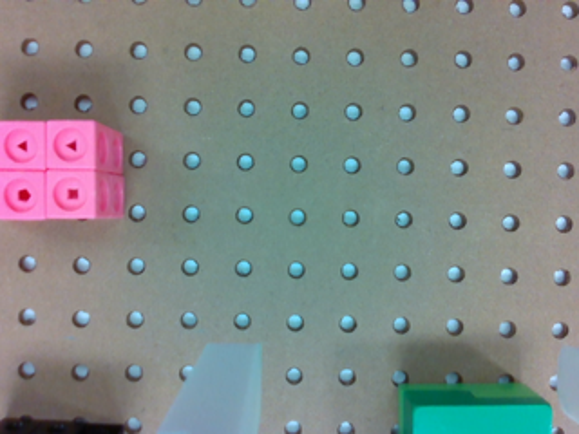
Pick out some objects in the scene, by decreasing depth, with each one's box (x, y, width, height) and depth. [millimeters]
- green block: [398, 383, 154, 51]; 236 mm
- pink cube block: [0, 170, 47, 51]; 233 mm
- pink cube block: [45, 170, 80, 49]; 231 mm
- pink cube block: [0, 121, 47, 49]; 229 mm
- pink cube block: [47, 119, 76, 55]; 228 mm

